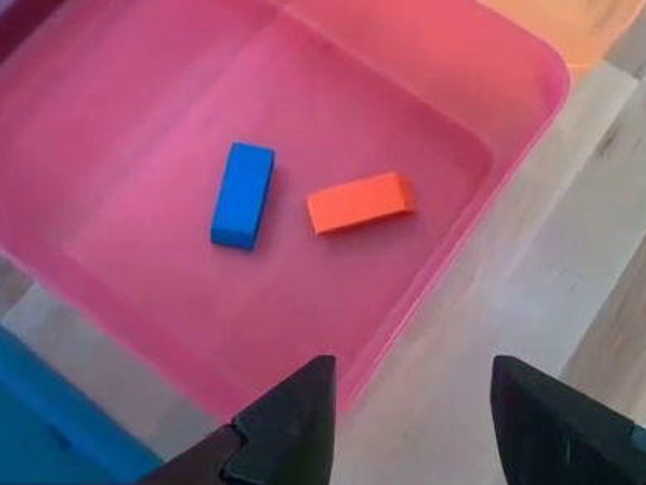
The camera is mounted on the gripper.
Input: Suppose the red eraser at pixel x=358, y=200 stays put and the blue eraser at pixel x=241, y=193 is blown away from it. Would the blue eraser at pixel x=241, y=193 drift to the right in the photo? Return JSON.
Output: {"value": "no"}
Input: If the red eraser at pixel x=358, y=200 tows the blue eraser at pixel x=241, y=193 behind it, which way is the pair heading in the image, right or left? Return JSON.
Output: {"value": "right"}
